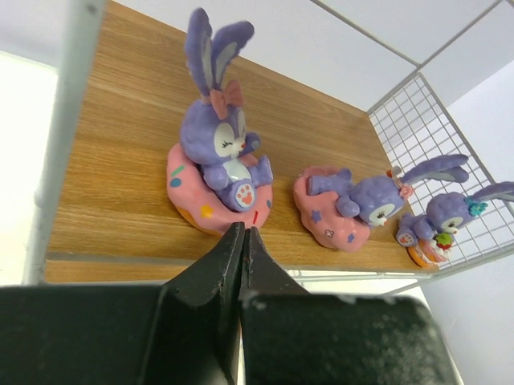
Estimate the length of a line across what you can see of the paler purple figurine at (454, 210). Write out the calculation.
Real size: about 2.8 cm
Opposite edges: (450, 192), (459, 228)
Apparent size = sqrt((459 - 450)^2 + (228 - 192)^2) = 37 px
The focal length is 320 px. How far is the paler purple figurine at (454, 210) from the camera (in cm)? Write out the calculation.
Depth = focal length * real size / apparent size = 320 * 2.8 / 37 = 24.2 cm
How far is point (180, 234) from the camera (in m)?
0.154
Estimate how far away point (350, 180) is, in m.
0.201
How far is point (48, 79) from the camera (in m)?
0.442
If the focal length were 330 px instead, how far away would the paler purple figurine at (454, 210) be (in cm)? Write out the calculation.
Depth = focal length * real size / apparent size = 330 * 2.8 / 37 = 25.0 cm
